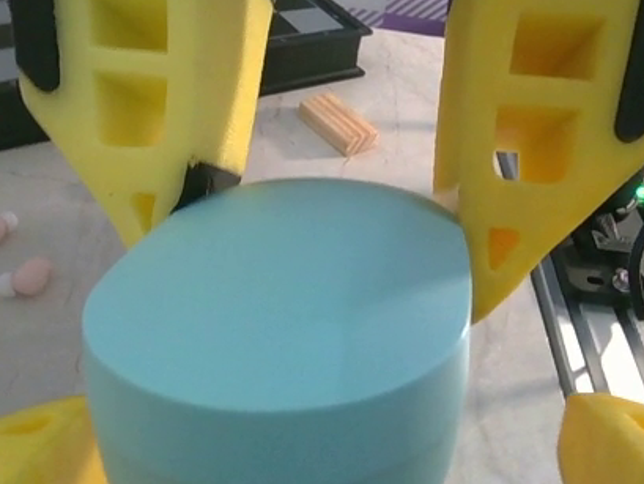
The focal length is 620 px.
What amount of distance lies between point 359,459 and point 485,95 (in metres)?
0.05

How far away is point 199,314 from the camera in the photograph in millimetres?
60

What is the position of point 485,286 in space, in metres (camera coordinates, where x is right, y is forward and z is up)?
(0.023, 0.085, -0.006)

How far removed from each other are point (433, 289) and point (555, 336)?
1.013 feet

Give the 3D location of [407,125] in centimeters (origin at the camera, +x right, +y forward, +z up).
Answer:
(6.8, 48.6, 9.3)

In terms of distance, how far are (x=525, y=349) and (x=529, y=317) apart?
0.078ft

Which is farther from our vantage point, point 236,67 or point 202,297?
point 236,67

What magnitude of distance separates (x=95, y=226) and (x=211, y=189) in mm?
298

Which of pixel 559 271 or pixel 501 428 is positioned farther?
pixel 559 271

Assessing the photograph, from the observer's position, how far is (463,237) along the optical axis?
7.7 centimetres

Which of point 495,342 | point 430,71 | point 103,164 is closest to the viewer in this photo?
point 103,164

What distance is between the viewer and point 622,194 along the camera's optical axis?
1.308ft

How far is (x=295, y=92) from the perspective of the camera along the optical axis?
49.9 centimetres

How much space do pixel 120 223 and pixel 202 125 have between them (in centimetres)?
1.8

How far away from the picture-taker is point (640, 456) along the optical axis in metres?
0.07

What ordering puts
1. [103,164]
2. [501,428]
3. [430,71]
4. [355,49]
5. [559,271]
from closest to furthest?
[103,164] → [501,428] → [559,271] → [355,49] → [430,71]

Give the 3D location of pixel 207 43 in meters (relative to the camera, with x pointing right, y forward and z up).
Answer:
(-0.016, 0.084, 0.027)

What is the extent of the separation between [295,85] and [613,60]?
443 mm

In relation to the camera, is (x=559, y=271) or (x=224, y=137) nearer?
(x=224, y=137)

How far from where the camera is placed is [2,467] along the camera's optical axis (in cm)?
6.9

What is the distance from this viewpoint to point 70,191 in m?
0.38

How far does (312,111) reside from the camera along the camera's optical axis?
458mm

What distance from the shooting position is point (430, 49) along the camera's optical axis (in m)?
0.59
